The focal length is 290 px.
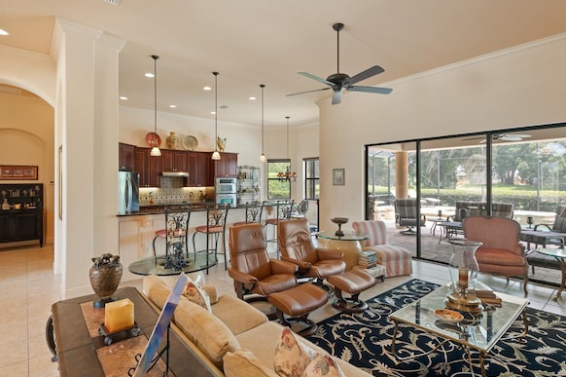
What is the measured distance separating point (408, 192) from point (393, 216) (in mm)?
659

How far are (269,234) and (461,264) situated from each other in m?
4.51

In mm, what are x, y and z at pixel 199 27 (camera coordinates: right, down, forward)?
(-1109, -2138, 3846)

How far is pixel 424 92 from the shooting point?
18.2 feet

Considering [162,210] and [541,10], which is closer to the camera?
[541,10]

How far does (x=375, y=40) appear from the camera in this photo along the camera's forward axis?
4.25m

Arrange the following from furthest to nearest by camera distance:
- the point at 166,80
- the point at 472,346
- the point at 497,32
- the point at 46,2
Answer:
the point at 166,80 → the point at 497,32 → the point at 46,2 → the point at 472,346

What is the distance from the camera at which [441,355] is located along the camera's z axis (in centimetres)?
260

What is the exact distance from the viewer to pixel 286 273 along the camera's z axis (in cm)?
343

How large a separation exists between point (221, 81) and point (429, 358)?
5.60 metres

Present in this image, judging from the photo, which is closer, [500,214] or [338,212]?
[500,214]

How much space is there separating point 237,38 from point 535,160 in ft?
16.3

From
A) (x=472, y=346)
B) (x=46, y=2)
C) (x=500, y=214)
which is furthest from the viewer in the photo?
(x=500, y=214)

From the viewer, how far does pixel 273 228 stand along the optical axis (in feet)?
22.1

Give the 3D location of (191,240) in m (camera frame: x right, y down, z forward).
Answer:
(-1.71, 0.96, 5.38)

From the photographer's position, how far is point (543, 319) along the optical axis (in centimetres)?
331

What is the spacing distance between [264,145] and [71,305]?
9.22 m

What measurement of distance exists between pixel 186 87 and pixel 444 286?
591cm

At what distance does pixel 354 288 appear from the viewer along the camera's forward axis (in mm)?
3318

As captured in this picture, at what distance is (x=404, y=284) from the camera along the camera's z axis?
4.41 metres

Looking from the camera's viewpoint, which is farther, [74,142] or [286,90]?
[286,90]

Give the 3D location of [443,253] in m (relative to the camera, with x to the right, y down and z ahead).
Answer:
(3.12, 1.26, 5.67)

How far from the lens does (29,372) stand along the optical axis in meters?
2.36
